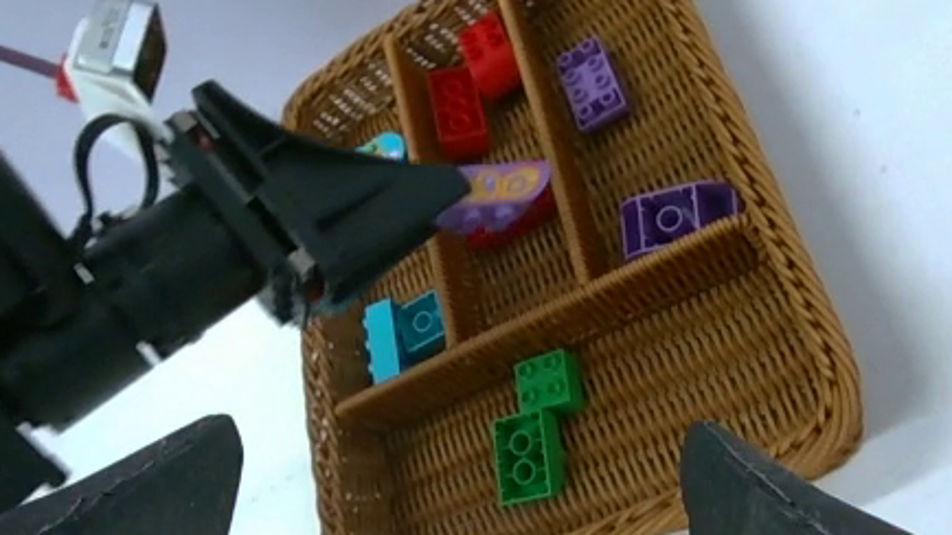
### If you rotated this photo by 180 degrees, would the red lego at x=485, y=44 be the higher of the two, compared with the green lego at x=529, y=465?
no

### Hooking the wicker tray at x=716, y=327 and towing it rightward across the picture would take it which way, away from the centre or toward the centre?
away from the centre

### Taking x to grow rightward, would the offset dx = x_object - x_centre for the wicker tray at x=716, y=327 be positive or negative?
positive

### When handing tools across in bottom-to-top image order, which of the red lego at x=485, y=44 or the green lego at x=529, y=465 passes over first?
the green lego

